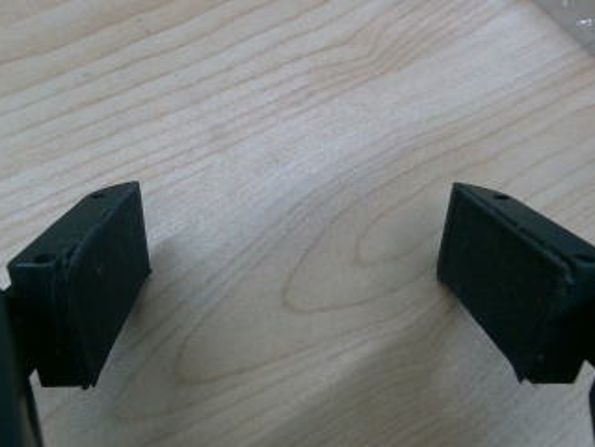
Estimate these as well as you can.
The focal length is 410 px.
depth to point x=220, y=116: 12.1 cm.
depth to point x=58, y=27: 13.1 cm.
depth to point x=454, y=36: 14.2 cm.
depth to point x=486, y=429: 9.1 cm.
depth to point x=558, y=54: 14.2 cm.
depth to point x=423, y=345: 9.7 cm.
